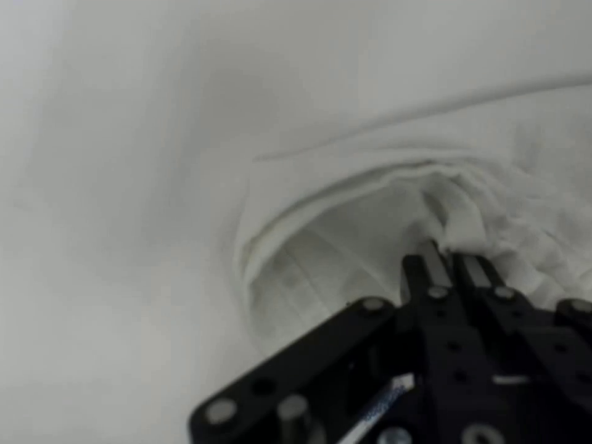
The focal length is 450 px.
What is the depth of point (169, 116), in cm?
17.8
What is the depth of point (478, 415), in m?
0.076
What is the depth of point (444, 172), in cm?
17.7
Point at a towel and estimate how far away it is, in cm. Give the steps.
Pixel: (351, 199)
Edges: (234, 257), (580, 200)
Size in the image = √((580 - 234)² + (257 - 200)²) = 351 px
Real size ≈ 14.6 cm
Distance from the camera = focal length · real size / size in the image = 450 · 14.6 / 351 = 18.7 cm
